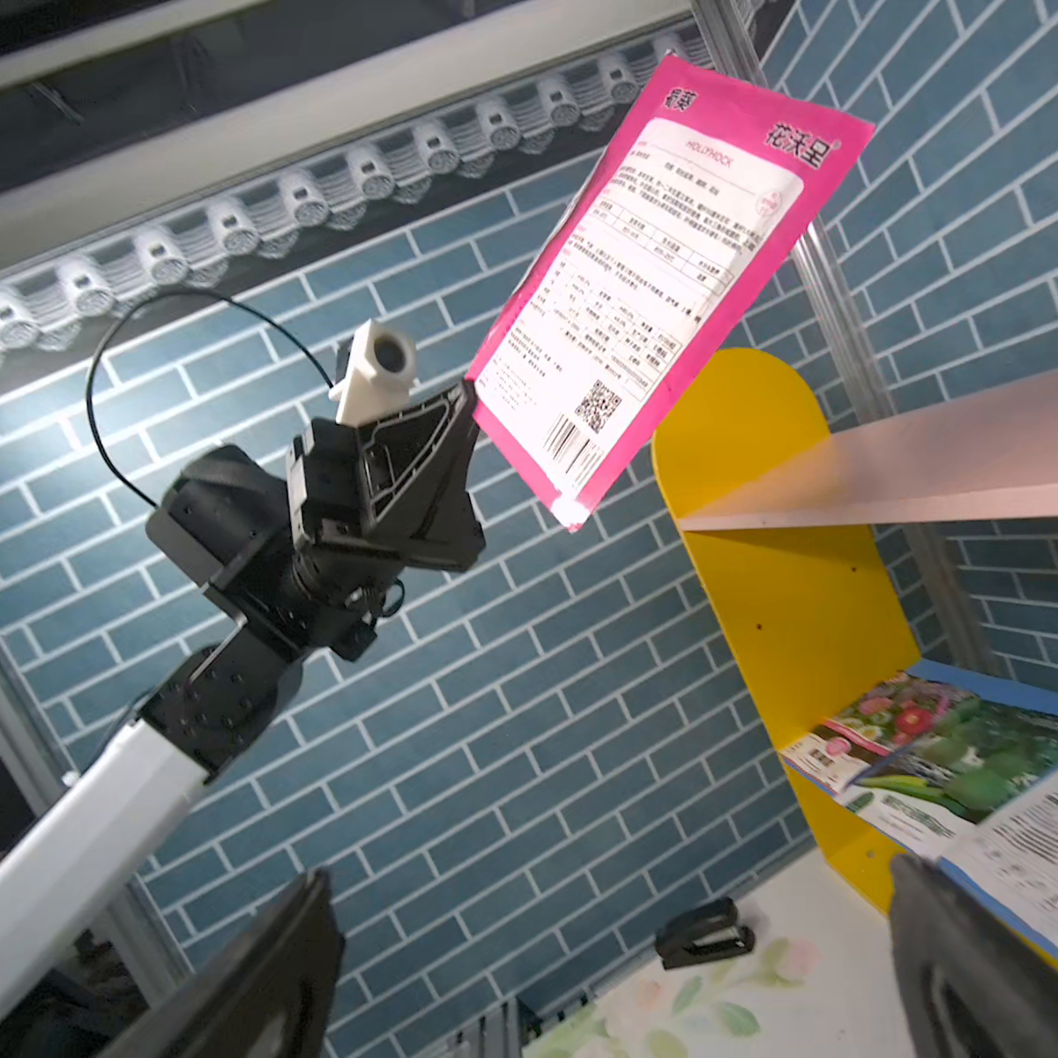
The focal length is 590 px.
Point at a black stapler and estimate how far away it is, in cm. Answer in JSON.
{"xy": [704, 935], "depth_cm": 63.1}
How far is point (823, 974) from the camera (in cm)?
55.6
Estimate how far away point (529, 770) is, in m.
0.71
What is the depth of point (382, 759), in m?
0.68
